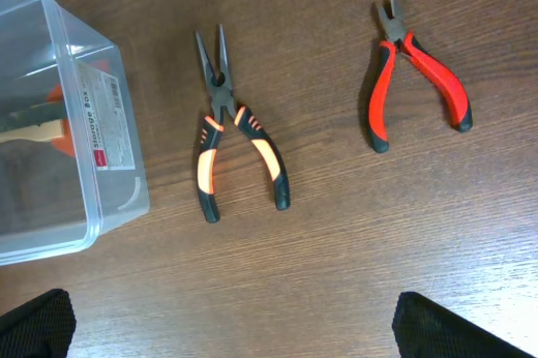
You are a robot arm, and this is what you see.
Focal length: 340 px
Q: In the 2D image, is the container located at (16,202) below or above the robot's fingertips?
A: The container located at (16,202) appears above the robot's fingertips in the 2D image.
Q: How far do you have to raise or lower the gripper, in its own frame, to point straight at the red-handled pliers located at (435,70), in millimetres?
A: Shift 47 millimetres up.
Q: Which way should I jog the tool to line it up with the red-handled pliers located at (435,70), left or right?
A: Looks like right.
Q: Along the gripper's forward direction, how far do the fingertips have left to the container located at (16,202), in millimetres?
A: Roughly 248 millimetres ahead of the tips.
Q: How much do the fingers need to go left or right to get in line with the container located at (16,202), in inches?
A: Just about 9.3 inches left.
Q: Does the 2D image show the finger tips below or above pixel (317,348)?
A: The finger tips appear above pixel (317,348) in the 2D image.
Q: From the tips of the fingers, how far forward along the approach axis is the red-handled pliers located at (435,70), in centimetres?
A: 18.2 centimetres.
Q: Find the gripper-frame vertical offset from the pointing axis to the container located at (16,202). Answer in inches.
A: It's 3.8 inches down.
